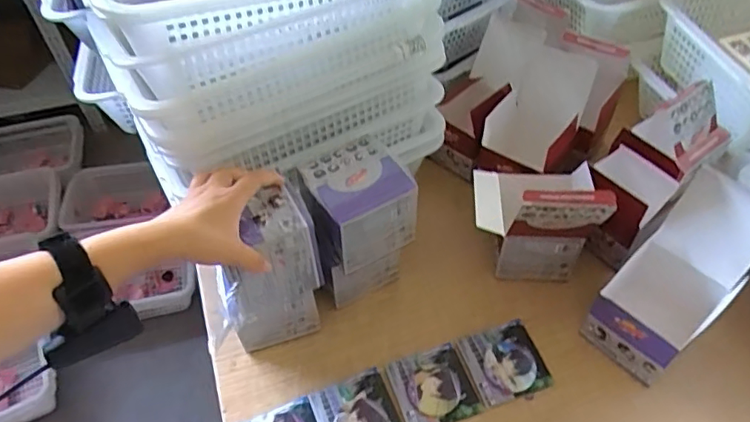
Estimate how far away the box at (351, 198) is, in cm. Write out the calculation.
Edges: (342, 147), (390, 253)
True size ≈ 12.6 cm
Apparent size = √((390 − 342)² + (253 − 147)²) = 116 px
Focal length ≈ 550 px
Depth = focal length × true size / apparent size = 550 × 12.6 / 116 = 59.7 cm
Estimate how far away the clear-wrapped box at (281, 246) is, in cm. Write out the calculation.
Edges: (271, 186), (271, 311)
True size ≈ 12.6 cm
Apparent size = 311 − 186 = 125 px
Depth = focal length × true size / apparent size = 550 × 12.6 / 125 = 55.4 cm
